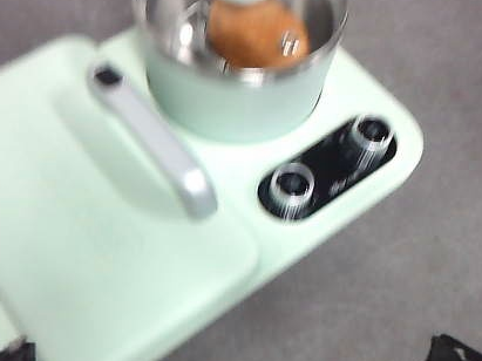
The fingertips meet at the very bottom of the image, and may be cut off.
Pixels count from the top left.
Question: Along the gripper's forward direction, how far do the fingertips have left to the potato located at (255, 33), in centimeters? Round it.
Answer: Ignoring sideways offset, the potato located at (255, 33) is ahead of the fingertips along the tool axis by 30 cm.

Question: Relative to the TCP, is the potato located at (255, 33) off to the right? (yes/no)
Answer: yes

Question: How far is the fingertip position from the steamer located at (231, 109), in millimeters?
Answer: Distance from the claw tips to the steamer located at (231, 109) is estimated at 291 mm.

